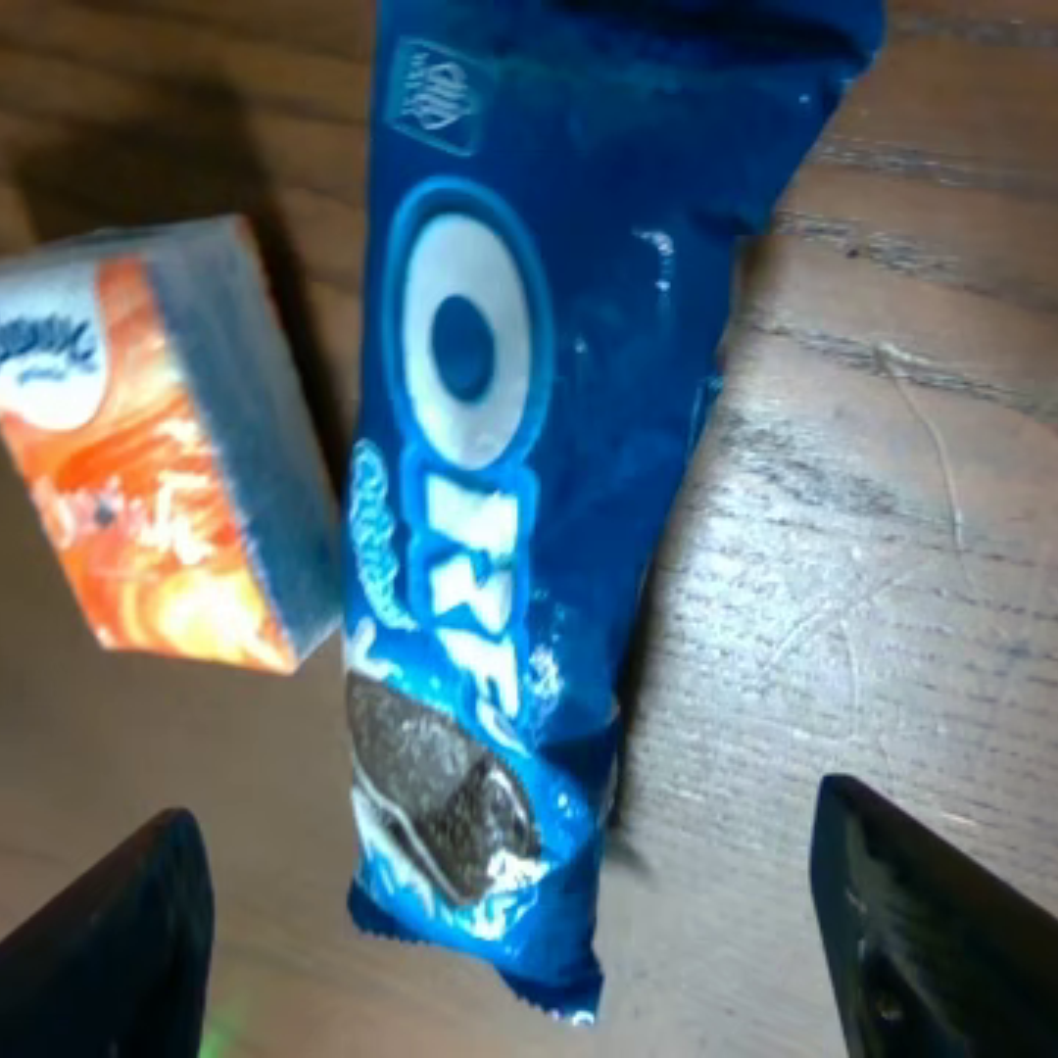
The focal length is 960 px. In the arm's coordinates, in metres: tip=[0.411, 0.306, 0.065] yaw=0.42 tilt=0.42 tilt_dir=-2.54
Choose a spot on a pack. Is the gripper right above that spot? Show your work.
Pack: pixel (524, 530)
Where the gripper would land: (611, 649)
Error right in the image ≈ -0.010 m
Error up in the image ≈ 0.019 m
Image right, in the arm's axes = (cos(yaw), sin(yaw)) = (cos(0.42), sin(0.42)) = (0.913, 0.408)
Image up, in the arm's axes = (-sin(yaw), cos(yaw)) = (-0.408, 0.913)
Move = error right × image right + error up × image up = -0.010 × (0.913, 0.408) + 0.019 × (-0.408, 0.913) = (-0.017, 0.013) m
Goal = tip + move = (0.411, 0.306) + (-0.017, 0.013) = (0.394, 0.319) m
Distance to move = √((-0.017)² + 0.013²) = 0.021 m
Lined up (within 0.02 m)? 0.021 ≥ 0.02, so no
